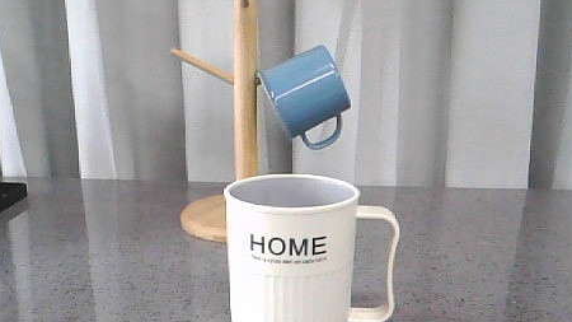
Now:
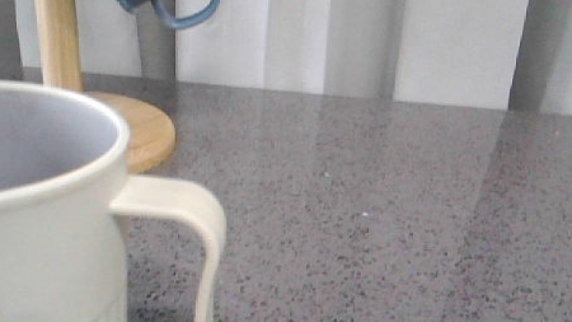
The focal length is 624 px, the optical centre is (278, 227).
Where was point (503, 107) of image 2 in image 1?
[525, 187]
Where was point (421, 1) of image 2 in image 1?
[459, 121]
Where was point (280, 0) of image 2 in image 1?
[364, 127]
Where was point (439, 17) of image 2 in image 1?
[472, 130]
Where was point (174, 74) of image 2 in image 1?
hidden
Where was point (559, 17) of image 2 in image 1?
[555, 125]
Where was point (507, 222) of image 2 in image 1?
[533, 248]
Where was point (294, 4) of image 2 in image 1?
[373, 129]
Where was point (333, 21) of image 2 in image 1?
[400, 137]
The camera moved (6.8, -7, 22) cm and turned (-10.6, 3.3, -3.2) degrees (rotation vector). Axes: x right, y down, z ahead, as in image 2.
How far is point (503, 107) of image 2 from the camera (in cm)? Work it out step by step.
Match in image 1: (525, 187)
Lens distortion: small
Without the rotation = (525, 187) rotated by (10.6, -3.3, 3.2) degrees = (495, 84)
Parallax in y = 84 - 107 = -23 px
Pixels from centre = 84 - 227 = -143 px
Depth = (focal length × move down - pixels from centre × move ahead) / parallax = (624 × (-7) - (-143) × 22) / (-23) = (-4368 - (-3146)) / (-23) = -1222 / (-23) = 53.1 cm
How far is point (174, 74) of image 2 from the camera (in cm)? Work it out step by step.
Match in image 1: hidden, so can't triangulate
Estimated depth ≈ 54.1 cm
